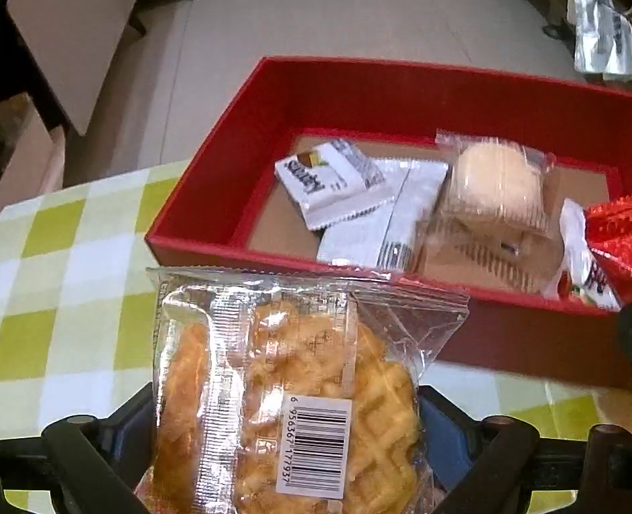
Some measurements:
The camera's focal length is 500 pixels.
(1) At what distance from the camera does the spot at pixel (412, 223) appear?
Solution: approx. 0.293 m
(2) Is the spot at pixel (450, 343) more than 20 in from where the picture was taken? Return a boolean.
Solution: false
